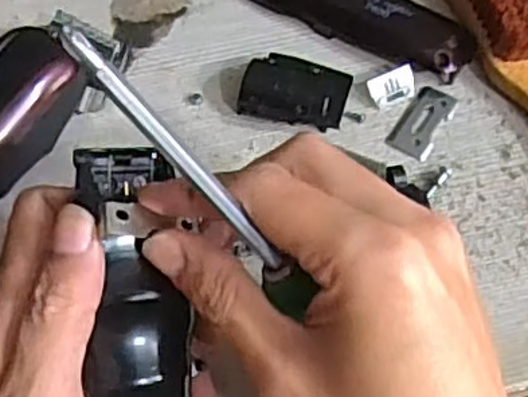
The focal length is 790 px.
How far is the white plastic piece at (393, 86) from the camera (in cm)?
39.1
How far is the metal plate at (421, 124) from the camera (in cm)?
38.5
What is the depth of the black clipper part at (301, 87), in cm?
38.5
